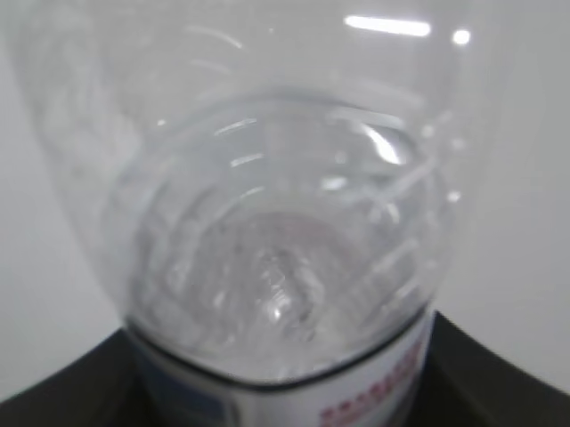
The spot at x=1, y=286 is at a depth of 29.2 cm.
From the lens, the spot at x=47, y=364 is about 29.7 cm away.
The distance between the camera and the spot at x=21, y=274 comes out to 30.7 cm.
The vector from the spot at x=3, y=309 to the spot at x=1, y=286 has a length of 1.5 cm.
